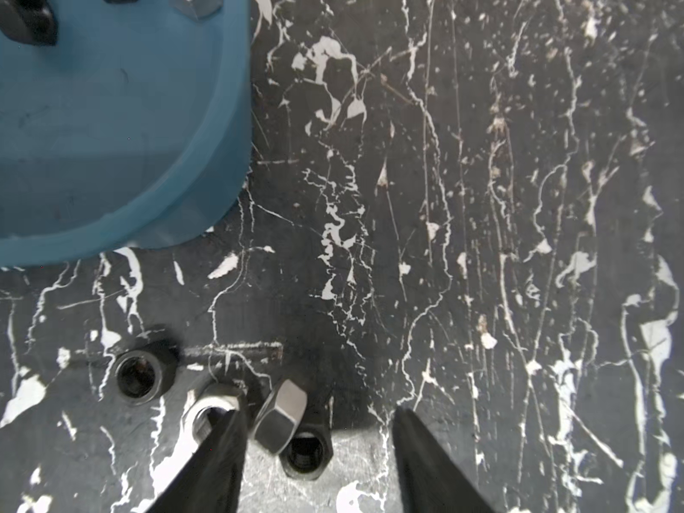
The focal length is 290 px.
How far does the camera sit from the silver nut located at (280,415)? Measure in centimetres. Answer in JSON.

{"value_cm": 10.3}

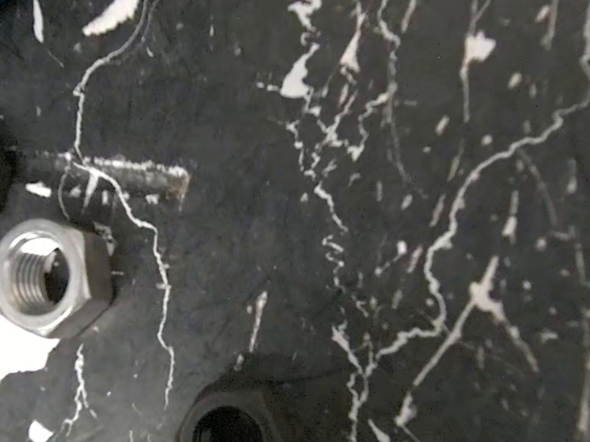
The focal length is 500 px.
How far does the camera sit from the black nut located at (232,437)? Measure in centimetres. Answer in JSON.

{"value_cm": 10.2}

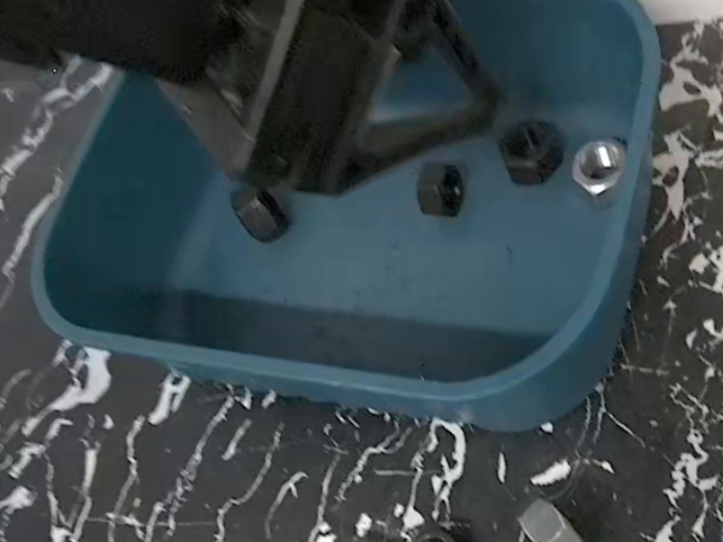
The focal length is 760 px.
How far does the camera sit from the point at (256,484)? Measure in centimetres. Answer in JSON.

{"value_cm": 33.2}

